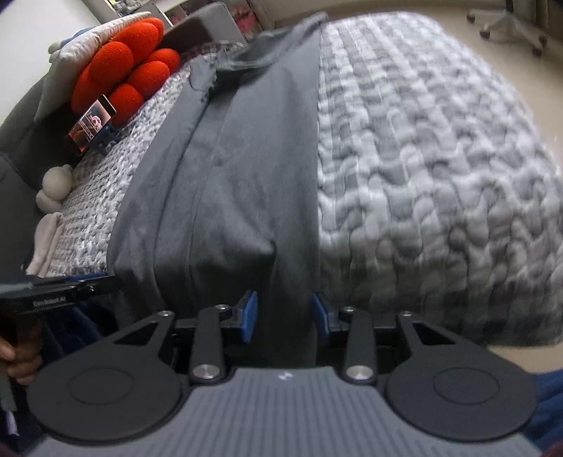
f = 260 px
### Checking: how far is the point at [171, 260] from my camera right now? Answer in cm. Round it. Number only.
23

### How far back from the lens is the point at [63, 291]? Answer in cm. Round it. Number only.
18

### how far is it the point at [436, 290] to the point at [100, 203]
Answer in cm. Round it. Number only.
49

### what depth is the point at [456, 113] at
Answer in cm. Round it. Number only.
17

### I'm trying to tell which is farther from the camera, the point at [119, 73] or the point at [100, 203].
point at [119, 73]

